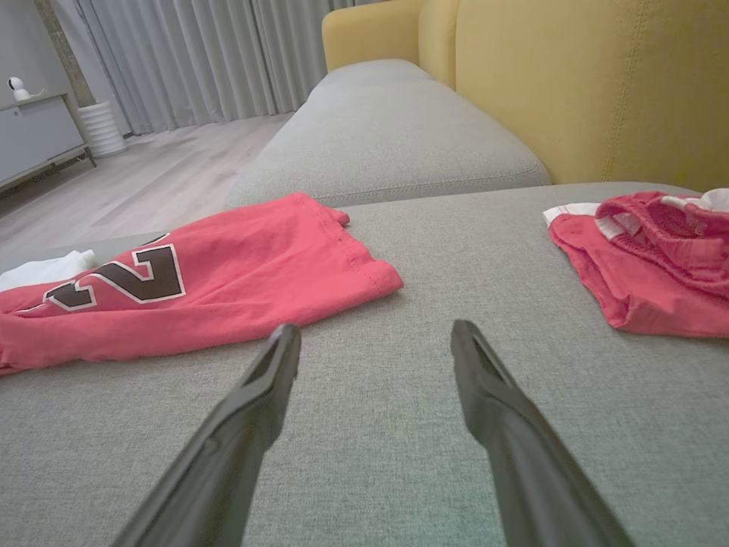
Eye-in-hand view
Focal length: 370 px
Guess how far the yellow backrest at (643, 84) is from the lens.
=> 45.4 centimetres
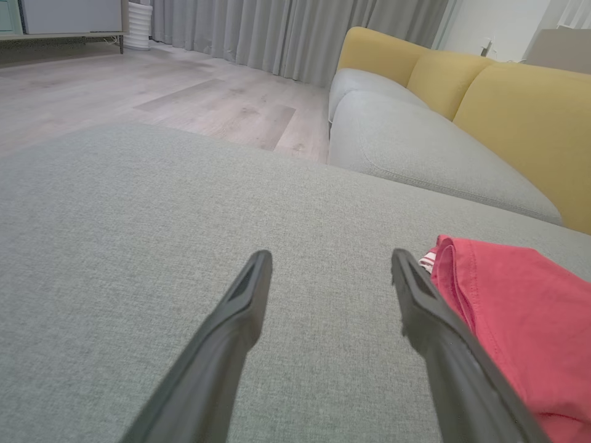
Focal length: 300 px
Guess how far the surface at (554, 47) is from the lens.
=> 129.0 centimetres
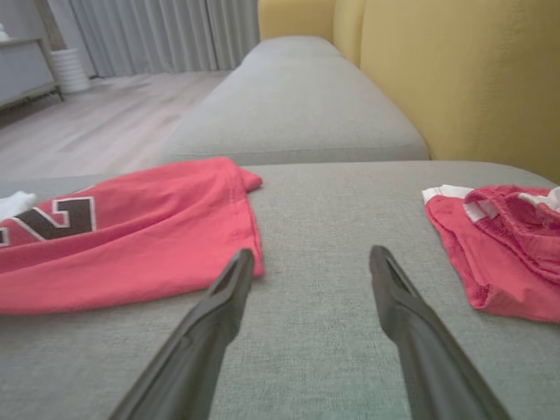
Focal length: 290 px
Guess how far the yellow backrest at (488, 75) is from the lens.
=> 42.5 centimetres
